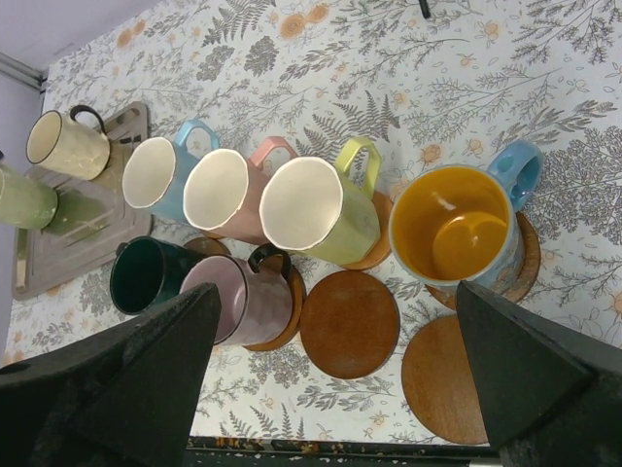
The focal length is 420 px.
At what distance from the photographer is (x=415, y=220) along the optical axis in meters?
0.331

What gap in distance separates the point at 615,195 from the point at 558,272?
8.2cm

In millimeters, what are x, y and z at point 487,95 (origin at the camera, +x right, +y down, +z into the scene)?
(180, -140, 417)

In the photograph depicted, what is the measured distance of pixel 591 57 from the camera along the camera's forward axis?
0.374 meters

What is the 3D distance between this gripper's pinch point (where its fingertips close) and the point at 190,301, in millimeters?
50

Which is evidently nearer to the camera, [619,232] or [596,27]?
[619,232]

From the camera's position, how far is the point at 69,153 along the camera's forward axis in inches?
26.21

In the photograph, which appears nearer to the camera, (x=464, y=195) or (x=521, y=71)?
(x=464, y=195)

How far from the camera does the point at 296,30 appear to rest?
57.6cm

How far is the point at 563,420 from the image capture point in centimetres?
7.6

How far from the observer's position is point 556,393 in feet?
0.257

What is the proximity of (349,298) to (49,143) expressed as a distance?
0.542 m

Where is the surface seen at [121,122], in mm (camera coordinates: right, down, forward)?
(-317, -187, 730)

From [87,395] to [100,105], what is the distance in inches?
32.41

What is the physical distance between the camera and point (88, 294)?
670 mm

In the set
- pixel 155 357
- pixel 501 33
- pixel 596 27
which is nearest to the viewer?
pixel 155 357

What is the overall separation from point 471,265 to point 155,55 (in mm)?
635

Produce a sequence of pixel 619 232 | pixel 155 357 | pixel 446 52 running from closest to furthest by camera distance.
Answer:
pixel 155 357 → pixel 619 232 → pixel 446 52

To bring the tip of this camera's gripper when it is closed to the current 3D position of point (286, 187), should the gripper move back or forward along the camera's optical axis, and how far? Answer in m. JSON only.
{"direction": "forward", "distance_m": 0.225}

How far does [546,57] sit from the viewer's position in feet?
1.296

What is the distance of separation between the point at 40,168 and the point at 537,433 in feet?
3.121

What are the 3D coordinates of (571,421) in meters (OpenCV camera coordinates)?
(0.048, 0.034, 0.073)

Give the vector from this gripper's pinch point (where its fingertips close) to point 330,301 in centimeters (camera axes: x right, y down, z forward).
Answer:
(1.2, 5.1, 29.3)

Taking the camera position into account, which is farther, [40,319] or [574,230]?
[40,319]

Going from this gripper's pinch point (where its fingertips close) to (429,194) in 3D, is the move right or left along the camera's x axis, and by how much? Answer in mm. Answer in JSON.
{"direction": "right", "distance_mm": 82}

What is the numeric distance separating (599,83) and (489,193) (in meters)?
0.182

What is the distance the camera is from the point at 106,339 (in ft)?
0.315
